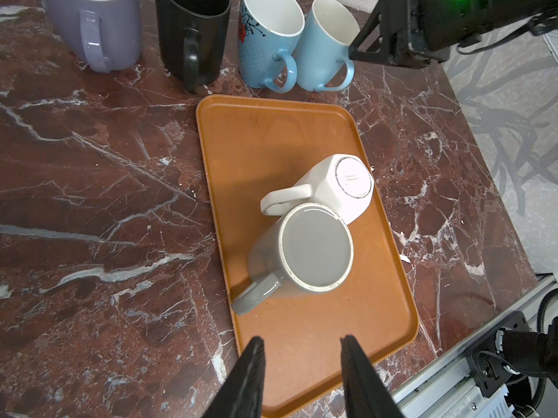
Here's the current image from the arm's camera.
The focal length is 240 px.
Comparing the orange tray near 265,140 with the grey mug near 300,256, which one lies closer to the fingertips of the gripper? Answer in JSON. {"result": "grey mug"}
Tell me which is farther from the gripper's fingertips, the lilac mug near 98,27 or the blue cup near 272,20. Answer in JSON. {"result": "blue cup"}
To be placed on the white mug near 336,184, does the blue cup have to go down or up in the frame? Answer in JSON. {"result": "down"}
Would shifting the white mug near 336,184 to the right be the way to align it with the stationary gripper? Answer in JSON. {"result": false}
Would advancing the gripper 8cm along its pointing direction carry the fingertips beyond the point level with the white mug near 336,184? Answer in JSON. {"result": false}
